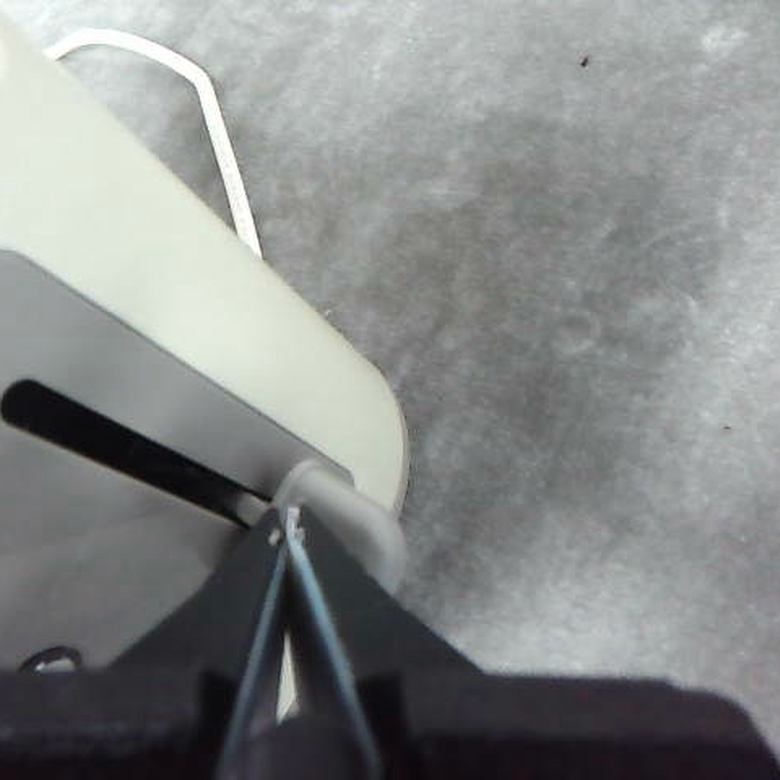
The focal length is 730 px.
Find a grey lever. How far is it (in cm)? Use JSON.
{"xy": [340, 512], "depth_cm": 14.5}
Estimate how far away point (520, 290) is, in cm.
21.5
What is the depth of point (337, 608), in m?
0.094
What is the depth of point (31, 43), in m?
0.104
